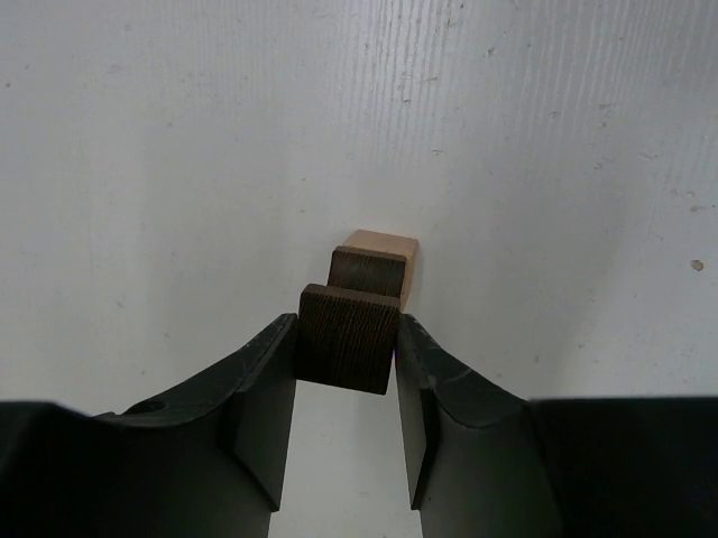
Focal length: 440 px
**Checking: how far is the spot at pixel (261, 438) from the dark brown cube at (349, 350) in mm? Number only.**
45

**So how far away from us is the spot at pixel (671, 331) in this picture in mm? Number only.**
196

**Between the tan cube at (383, 240) and the spot at pixel (424, 102), what's the distance in mm? Number only.**
62

